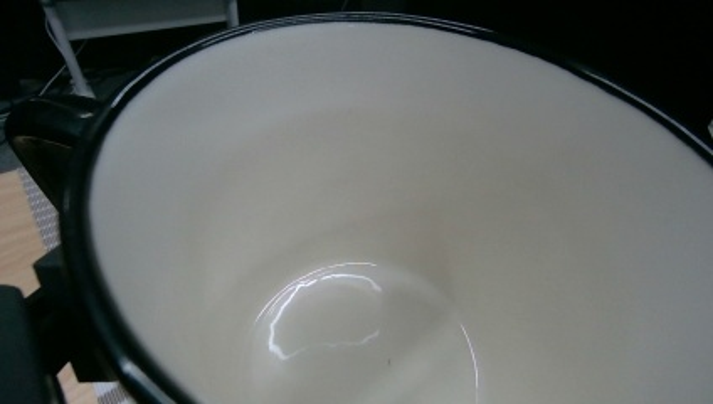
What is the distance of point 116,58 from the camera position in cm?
184.8

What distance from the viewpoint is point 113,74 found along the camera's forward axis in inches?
71.02

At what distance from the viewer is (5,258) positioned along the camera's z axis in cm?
29.2

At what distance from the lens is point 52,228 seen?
1.045ft

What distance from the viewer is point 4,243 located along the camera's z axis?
30.2cm

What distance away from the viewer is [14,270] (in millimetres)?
285

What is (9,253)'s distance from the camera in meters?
0.295

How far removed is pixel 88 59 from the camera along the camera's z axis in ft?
5.792

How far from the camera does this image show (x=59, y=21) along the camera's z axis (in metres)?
1.368
